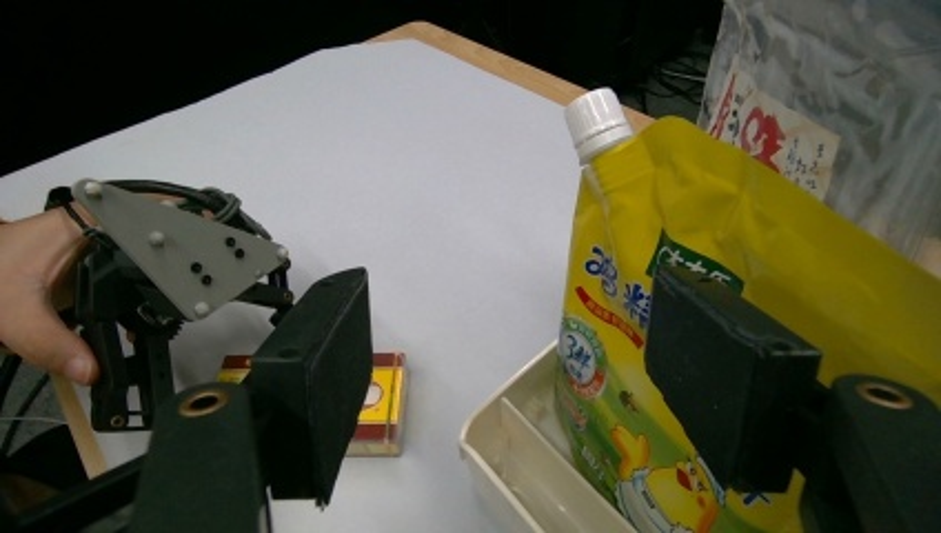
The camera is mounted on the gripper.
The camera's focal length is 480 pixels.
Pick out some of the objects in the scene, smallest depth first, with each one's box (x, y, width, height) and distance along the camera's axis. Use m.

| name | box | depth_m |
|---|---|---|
| clear plastic bag | [699, 0, 242, 273] | 0.148 |
| yellow spout pouch | [555, 118, 386, 413] | 0.153 |
| white plastic tray | [459, 342, 176, 191] | 0.273 |
| red and yellow box | [217, 353, 189, 104] | 0.278 |

